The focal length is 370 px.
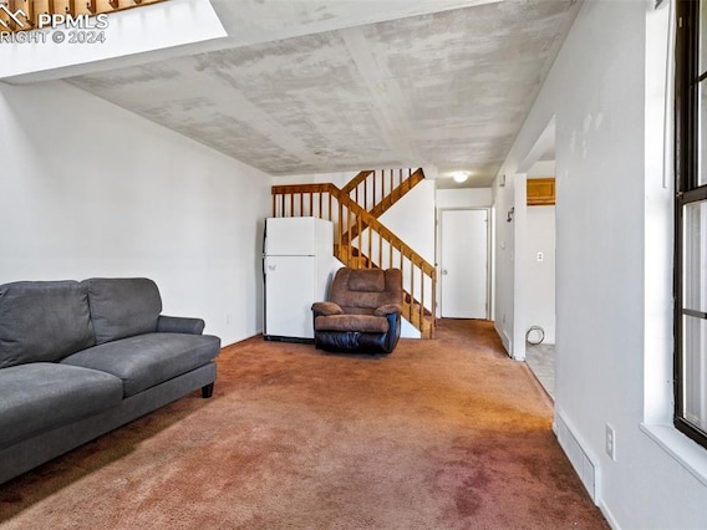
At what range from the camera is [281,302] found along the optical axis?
16.1 feet

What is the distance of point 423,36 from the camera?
211 cm

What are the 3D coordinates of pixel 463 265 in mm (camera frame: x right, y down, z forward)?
(2038, 13, 6787)

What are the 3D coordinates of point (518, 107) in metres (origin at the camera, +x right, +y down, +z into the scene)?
(1.39, -1.33, 3.09)

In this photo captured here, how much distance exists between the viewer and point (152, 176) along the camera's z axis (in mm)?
3443

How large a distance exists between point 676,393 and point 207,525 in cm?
177

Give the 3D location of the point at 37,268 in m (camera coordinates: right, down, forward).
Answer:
(-2.15, 0.02, 2.49)

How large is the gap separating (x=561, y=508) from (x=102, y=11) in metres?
3.39

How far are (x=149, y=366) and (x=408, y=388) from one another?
6.48 feet

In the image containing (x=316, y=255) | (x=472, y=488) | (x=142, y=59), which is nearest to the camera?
(x=472, y=488)

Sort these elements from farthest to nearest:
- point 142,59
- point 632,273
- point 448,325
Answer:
point 448,325 → point 142,59 → point 632,273

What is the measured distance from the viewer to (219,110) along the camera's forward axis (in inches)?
125

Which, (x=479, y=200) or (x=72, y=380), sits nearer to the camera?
(x=72, y=380)

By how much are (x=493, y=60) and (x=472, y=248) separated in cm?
467

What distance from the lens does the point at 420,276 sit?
548cm

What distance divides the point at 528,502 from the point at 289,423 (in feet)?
4.70

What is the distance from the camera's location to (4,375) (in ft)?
5.87

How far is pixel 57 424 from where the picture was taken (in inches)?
67.4

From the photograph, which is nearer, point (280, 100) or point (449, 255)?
point (280, 100)

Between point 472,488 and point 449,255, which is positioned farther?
point 449,255

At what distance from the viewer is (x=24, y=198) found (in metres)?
2.40

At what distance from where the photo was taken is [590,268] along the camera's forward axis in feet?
5.71

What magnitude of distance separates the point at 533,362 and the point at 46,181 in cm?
458
